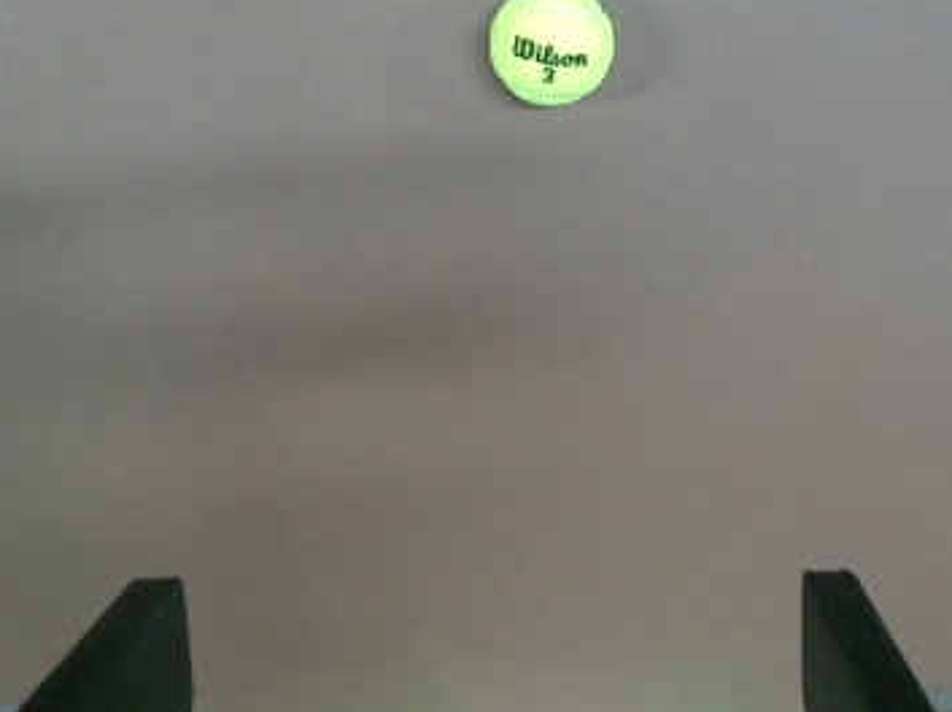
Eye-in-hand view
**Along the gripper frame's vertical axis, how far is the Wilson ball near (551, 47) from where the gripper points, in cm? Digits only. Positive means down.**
-10.1

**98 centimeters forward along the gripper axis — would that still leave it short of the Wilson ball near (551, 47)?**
no

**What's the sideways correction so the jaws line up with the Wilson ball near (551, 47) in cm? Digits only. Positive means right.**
0.8

